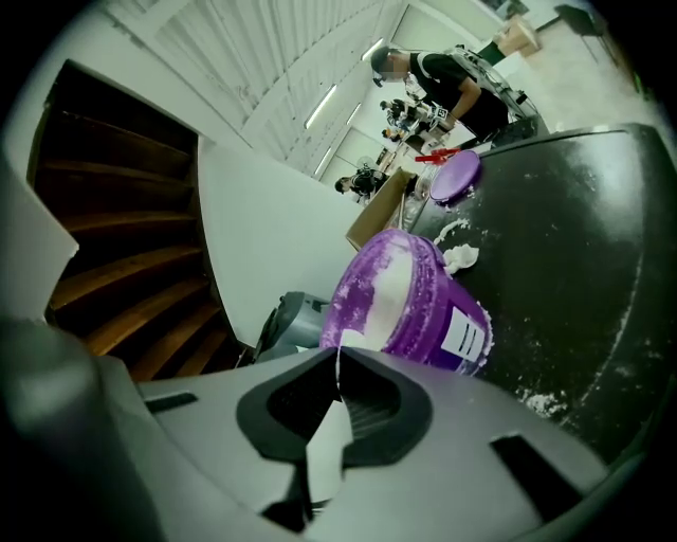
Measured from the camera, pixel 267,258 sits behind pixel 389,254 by 111 centimetres.
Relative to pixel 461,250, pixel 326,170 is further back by 449 centimetres.
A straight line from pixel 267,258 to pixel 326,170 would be 461 centimetres long.
